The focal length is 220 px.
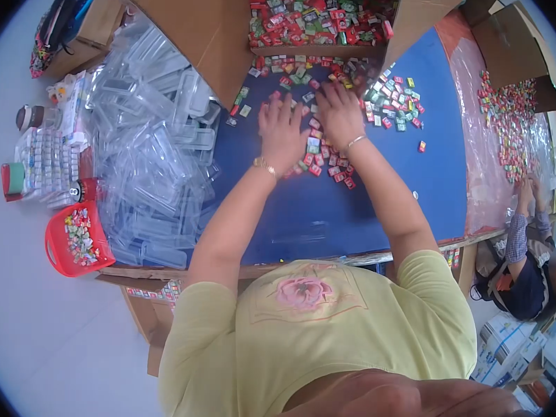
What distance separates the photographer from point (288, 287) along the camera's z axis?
29.2 centimetres

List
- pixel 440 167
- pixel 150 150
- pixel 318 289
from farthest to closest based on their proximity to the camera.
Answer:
pixel 440 167 > pixel 150 150 > pixel 318 289

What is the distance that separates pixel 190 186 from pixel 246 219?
6.95 inches

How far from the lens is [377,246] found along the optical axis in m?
0.486

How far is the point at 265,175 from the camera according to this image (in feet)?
1.263

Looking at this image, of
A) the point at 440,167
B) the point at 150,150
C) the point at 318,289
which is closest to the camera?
the point at 318,289

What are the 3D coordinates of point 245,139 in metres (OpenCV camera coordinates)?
(-0.075, -0.162, 0.482)

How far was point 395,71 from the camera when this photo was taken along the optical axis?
0.405 metres

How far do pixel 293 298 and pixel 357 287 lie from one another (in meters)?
0.088

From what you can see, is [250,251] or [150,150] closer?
[150,150]

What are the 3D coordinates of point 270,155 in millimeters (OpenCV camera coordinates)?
(-15, -100, 396)

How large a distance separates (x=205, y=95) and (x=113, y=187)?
349mm

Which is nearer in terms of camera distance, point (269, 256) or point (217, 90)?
point (217, 90)

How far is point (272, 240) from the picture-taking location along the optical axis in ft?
1.608

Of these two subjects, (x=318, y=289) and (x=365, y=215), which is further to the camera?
(x=365, y=215)

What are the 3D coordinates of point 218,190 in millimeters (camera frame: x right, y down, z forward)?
(-136, -41, 478)

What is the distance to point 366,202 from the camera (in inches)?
18.49

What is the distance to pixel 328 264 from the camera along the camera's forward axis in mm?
376

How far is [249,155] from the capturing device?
50.2 cm

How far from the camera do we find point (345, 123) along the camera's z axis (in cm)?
38.1

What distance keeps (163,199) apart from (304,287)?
370 mm

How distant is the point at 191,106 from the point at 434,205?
64.0cm

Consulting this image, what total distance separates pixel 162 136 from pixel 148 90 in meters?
0.128
